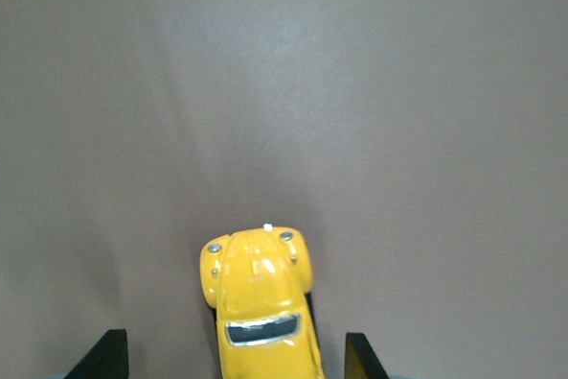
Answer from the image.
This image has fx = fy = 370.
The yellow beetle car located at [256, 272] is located 1.4 inches from the end effector's fingertips.
